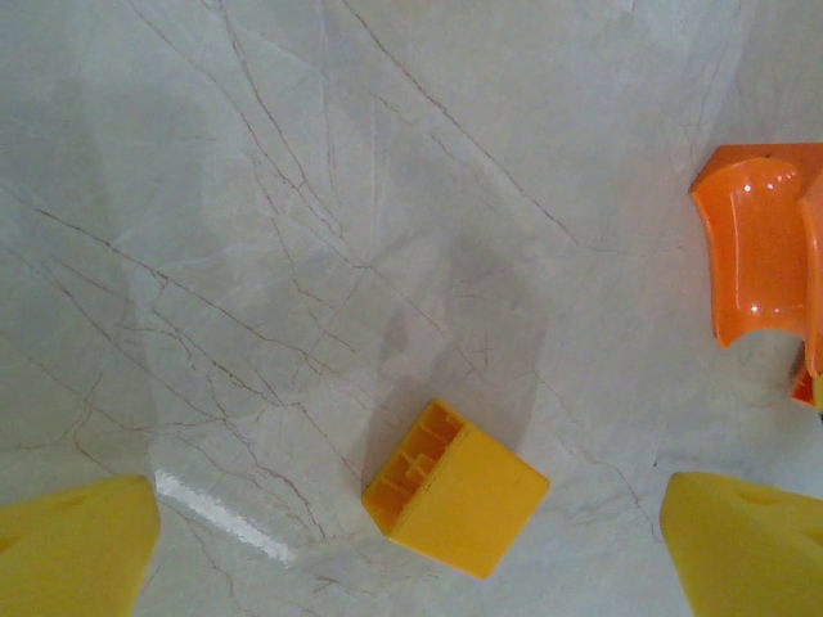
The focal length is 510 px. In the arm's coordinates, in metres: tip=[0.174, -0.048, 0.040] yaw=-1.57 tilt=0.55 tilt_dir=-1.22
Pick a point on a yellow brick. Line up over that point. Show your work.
Yellow brick: pixel (454, 505)
Going straight down, the gripper lands at: (346, 434)
Error right in the image ≈ 0.019 m
Error up in the image ≈ -0.016 m
Image right, in the arm's axes = (cos(yaw), sin(yaw)) = (cos(-1.57), sin(-1.57)) = (0.001, -1.000)
Image up, in the arm's axes = (-sin(yaw), cos(yaw)) = (1.000, 0.001)
Move = error right × image right + error up × image up = 0.019 × (0.001, -1.000) + (-0.016) × (1.000, 0.001) = (-0.016, -0.019) m
Target = tip + move = (0.174, -0.048) + (-0.016, -0.019) = (0.158, -0.067) m
Distance to move = √((-0.016)² + (-0.019)²) = 0.025 m
Lined up to begin with (within 0.02 m)? 0.025 ≥ 0.02, so no
